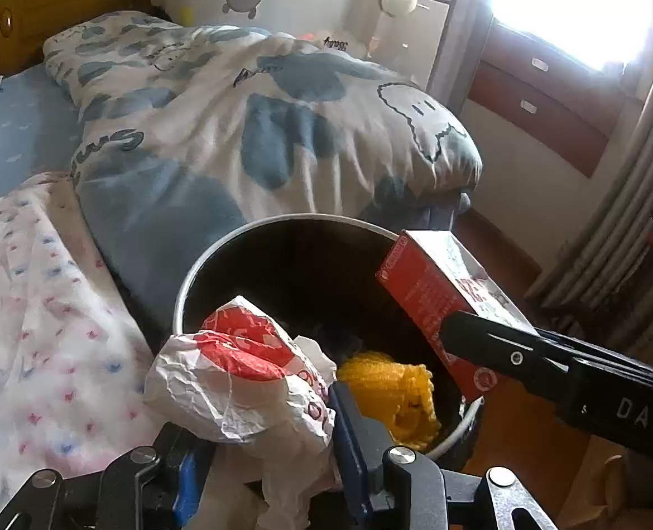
The spot at (x=275, y=281) is at a depth of 28.5 cm.
As far as I can tell, the spot at (x=499, y=126) is 125.0 cm from the camera.
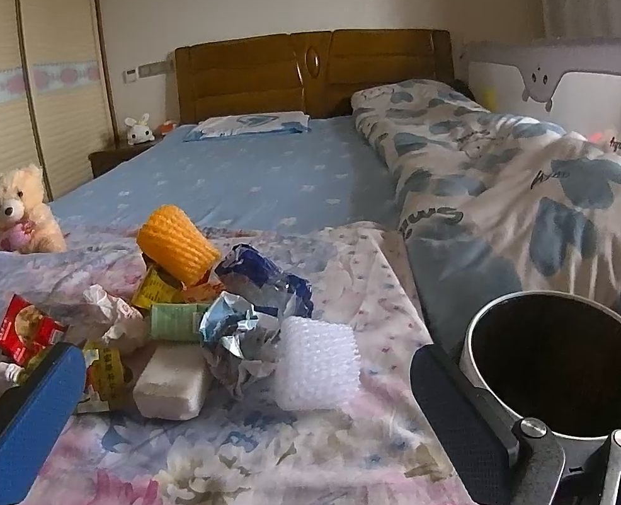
The spot at (x=271, y=386) is at a depth of 29.0 cm.
As far as I can tell, the spot at (x=278, y=38) is 212.8 cm from the camera.
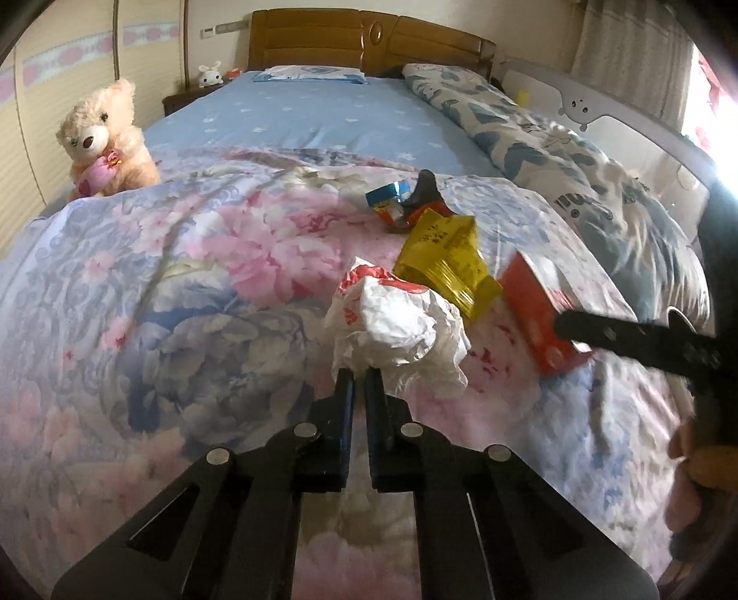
The spot at (x=133, y=414) is at a depth of 11.2 cm.
As far as I can tell, the spot at (x=538, y=463) is 11.5 cm from the camera.
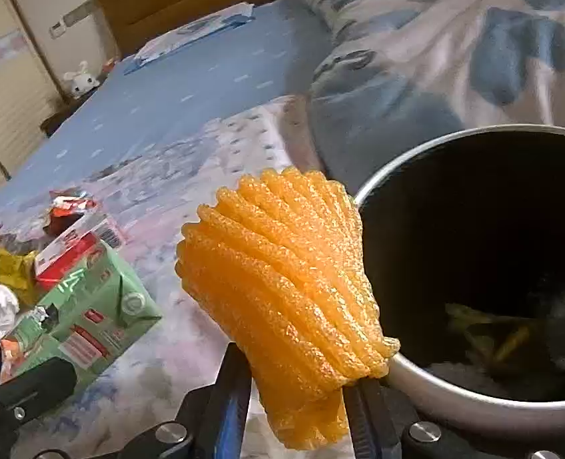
The spot at (x=322, y=406) is at a depth of 10.3 cm.
As far as I can tell, the spot at (x=282, y=15) is 150.9 cm from the camera.
